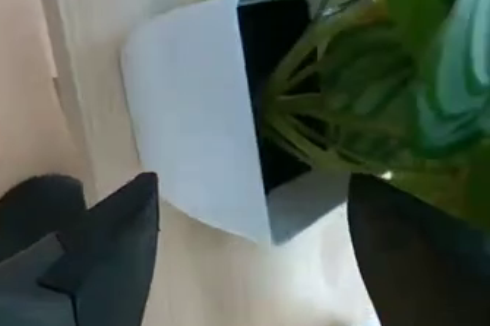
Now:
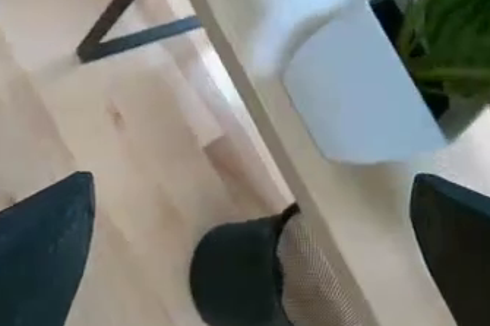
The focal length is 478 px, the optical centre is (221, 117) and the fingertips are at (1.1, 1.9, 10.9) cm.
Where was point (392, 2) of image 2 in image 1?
[303, 1]
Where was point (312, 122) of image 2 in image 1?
[138, 120]
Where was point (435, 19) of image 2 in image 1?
[340, 55]
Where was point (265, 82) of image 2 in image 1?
[94, 48]
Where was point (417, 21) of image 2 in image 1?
[319, 44]
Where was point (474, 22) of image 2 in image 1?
[391, 78]
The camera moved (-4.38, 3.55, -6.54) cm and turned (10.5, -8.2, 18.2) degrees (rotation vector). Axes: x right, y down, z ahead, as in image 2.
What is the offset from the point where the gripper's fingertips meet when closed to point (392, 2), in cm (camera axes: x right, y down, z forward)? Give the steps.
In image 1: (303, 1)
Lens distortion: small
Without the rotation = (303, 1) rotated by (-10.5, 8.2, -18.2) degrees = (344, 57)
Shift in y = 57 - 2 = 55 px
Pixels from centre = 57 - 117 = -60 px
Depth = (focal length * move down - pixels from centre * move ahead) / shift = (478 * 3.55 - (-60) * (-6.54)) / 55 = (1696.9 - 392.4) / 55 = 1304.5 / 55 = 23.7 cm
Right of the camera = (x - centre x) * depth / focal length = (392 - 221) * 23.7 / 478 = 8.5 cm
Down from the camera = (y - centre y) * depth / focal length = (2 - 117) * 23.7 / 478 = -5.7 cm
Offset = (right, down, depth) - fingertips = (8.5, -5.7, 23.7) - (1.1, 1.9, 10.9) = (7.4, -7.6, 12.8) cm
Between the fingers? no
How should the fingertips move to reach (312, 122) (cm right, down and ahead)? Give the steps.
In image 1: (138, 120)
Lens distortion: small
Without the rotation = (138, 120) rotated by (-10.5, 8.2, -18.2) degrees = (224, 222)
Shift in y = 222 - 122 = 100 px
Pixels from centre = 222 - 117 = 105 px
Depth = (focal length * move down - pixels from centre * move ahead) / shift = (478 * 3.55 - 105 * (-6.54)) / 100 = (1696.9 - (-686.7)) / 100 = 2383.6 / 100 = 23.8 cm
Right of the camera = (x - centre x) * depth / focal length = (312 - 221) * 23.8 / 478 = 4.5 cm
Down from the camera = (y - centre y) * depth / focal length = (122 - 117) * 23.8 / 478 = 0.2 cm
Offset = (right, down, depth) - fingertips = (4.5, 0.2, 23.8) - (1.1, 1.9, 10.9) = (3.4, -1.7, 12.9) cm
Between the fingers? no
